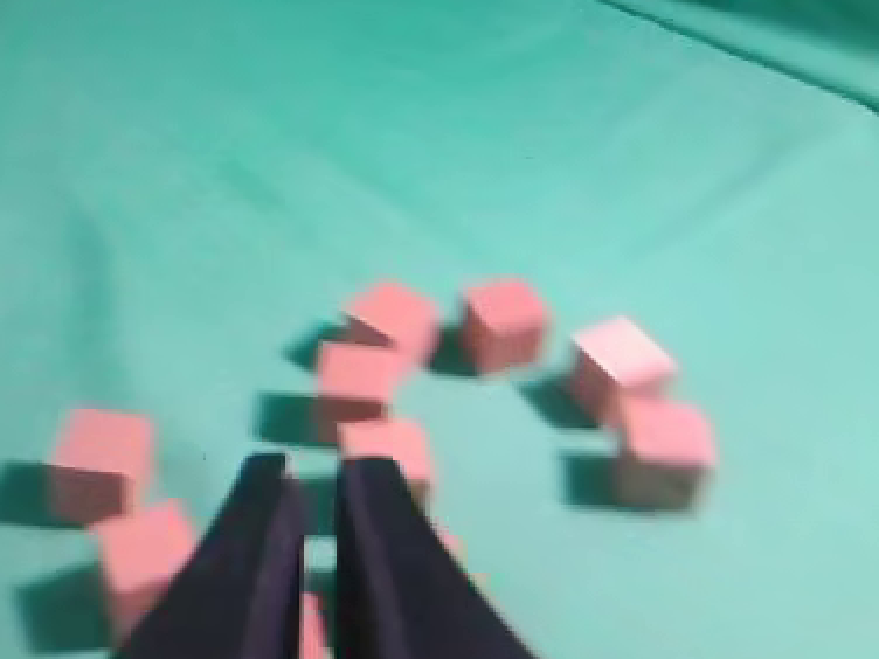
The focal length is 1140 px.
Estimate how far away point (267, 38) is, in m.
0.78
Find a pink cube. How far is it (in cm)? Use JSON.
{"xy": [101, 456], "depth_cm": 41.7}
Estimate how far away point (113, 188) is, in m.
0.62
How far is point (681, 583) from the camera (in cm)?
40.6
